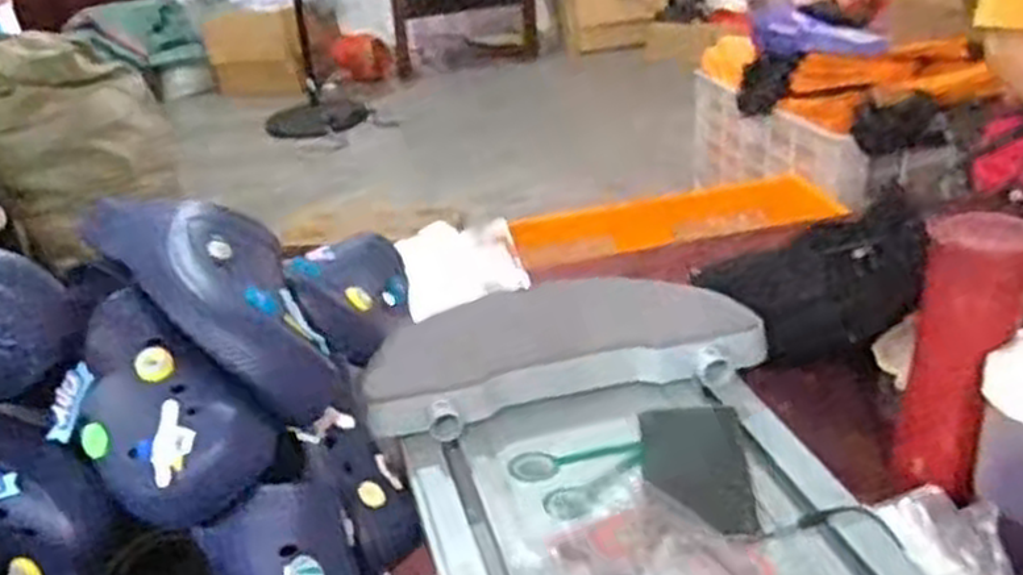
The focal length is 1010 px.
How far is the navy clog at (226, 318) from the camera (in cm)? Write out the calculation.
Edge pixels: (130, 201), (347, 404)
Actual size: about 22.6 cm
Size in the image = sqrt((347 - 130)^2 + (404 - 201)^2) = 297 px
Distance = focal length * actual size / size in the image = 1010 * 22.6 / 297 = 76.9 cm
